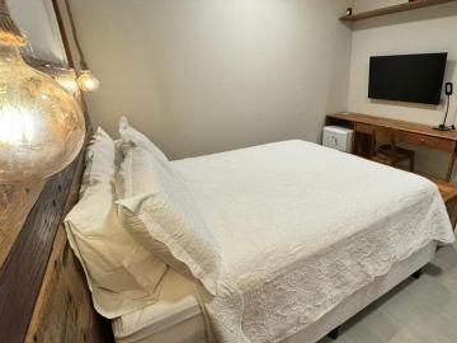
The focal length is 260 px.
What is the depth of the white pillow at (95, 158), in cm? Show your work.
Edges: (95, 130), (83, 195)
Real size: about 35.5 cm
Apparent size = sqrt((95 - 83)^2 + (195 - 130)^2) = 66 px
Distance from the camera = focal length * real size / apparent size = 260 * 35.5 / 66 = 139.8 cm
